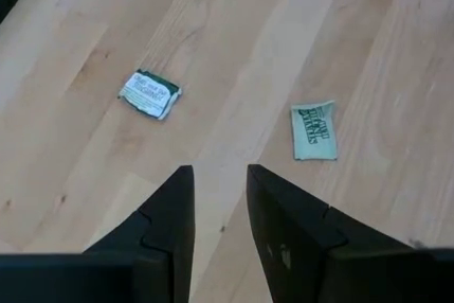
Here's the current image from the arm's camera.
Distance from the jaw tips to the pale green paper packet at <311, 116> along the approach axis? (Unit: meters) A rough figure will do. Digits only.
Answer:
0.18
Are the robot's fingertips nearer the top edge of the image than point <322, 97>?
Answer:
no
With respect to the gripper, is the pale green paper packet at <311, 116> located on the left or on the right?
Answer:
right
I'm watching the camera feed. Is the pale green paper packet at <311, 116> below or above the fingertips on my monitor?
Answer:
above
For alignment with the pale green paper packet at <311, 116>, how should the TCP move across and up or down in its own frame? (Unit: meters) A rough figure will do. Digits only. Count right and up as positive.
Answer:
(0.10, -0.04)
